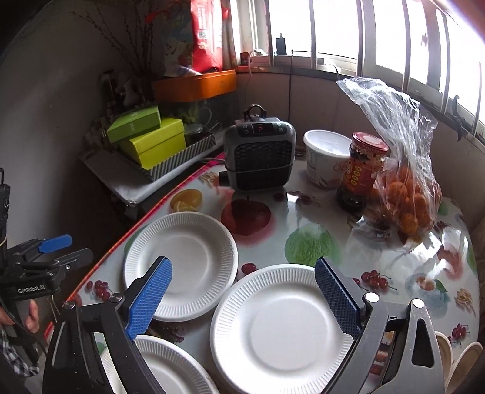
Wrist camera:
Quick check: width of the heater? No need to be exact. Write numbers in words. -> One hundred sixteen millimetres.
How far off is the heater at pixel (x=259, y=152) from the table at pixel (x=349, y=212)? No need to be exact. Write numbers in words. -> One hundred ninety-five millimetres.
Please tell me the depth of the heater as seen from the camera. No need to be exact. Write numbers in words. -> Two hundred eighty-three millimetres.
